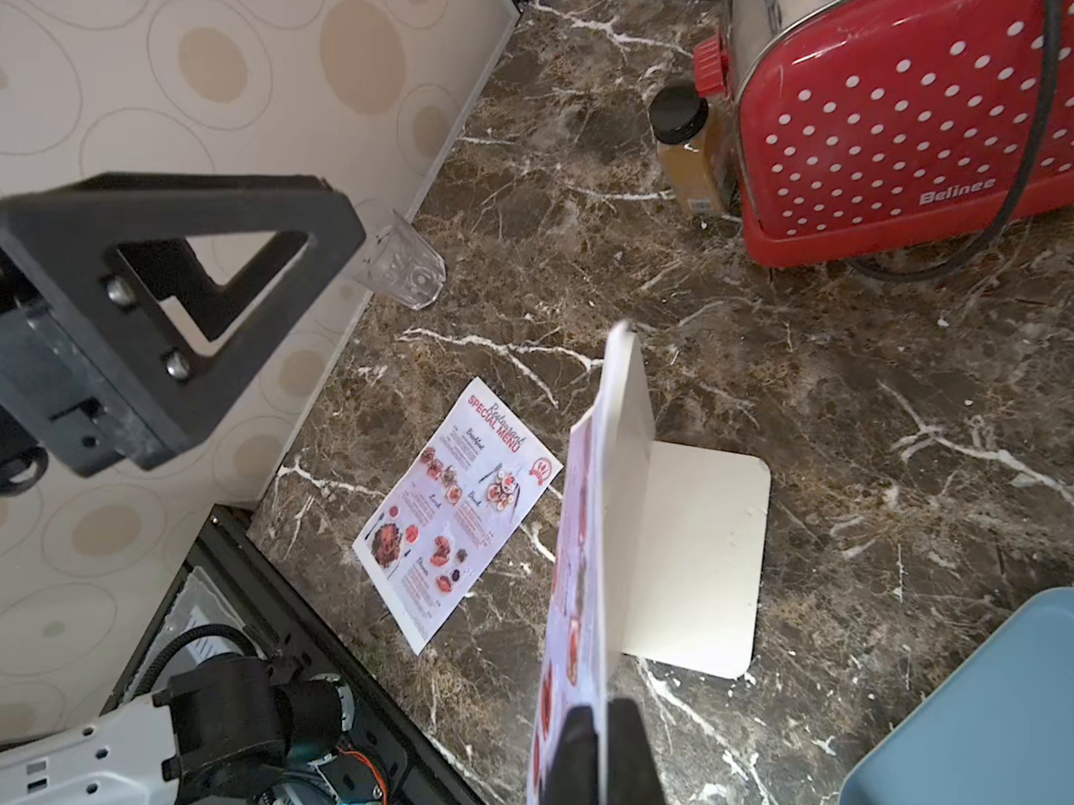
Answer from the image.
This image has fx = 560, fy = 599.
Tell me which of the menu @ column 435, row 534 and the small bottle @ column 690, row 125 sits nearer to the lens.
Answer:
small bottle
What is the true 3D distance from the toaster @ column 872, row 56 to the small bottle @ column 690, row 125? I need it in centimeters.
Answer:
14.8
